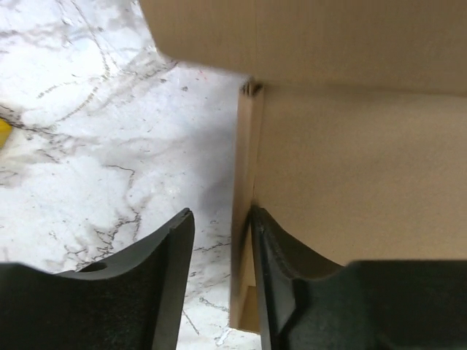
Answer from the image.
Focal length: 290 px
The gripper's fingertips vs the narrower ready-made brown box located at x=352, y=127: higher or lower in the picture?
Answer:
Lower
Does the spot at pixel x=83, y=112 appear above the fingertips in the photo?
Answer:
Yes
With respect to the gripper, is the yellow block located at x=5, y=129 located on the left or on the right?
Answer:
Left
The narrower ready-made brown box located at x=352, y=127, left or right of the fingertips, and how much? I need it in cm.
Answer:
Right 6.0 cm
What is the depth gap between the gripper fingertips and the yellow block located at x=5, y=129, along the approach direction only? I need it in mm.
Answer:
31 mm
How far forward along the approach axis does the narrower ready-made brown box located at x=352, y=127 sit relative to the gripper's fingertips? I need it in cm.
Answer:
1.8 cm
